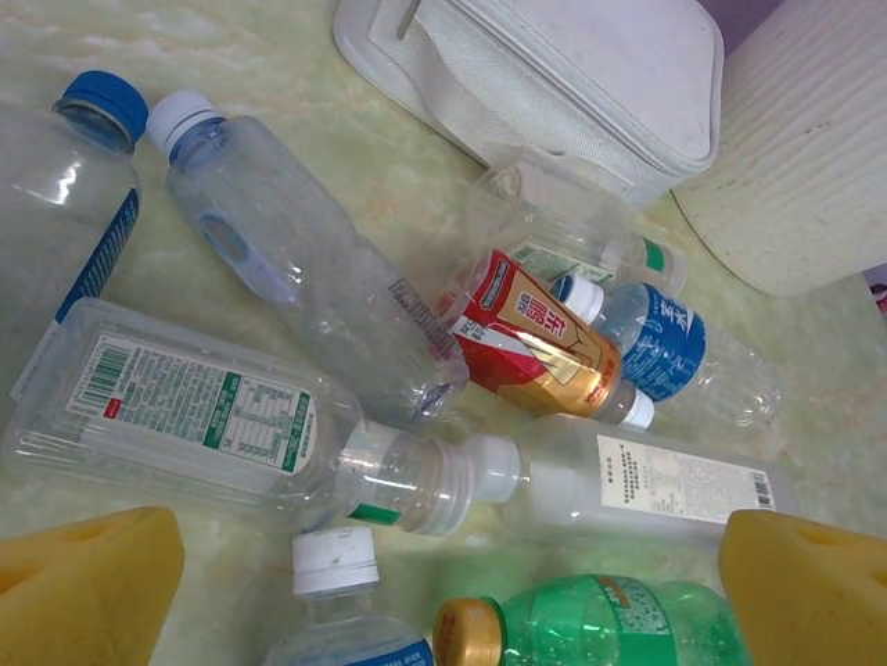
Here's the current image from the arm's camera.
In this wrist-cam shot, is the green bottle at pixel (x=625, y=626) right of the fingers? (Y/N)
Y

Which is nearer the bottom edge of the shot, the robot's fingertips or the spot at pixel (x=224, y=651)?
The spot at pixel (x=224, y=651) is nearer the bottom of the shot than the robot's fingertips.

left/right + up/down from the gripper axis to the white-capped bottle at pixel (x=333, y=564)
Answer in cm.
It's 4 centimeters to the left and 9 centimeters down in the gripper's frame.

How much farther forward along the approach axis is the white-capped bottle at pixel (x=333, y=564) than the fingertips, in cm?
Close to 6 centimeters.

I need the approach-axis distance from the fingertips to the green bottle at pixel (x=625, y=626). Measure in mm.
It's 68 millimeters.

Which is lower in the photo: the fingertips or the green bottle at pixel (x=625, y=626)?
The green bottle at pixel (x=625, y=626) is lower in the photo.

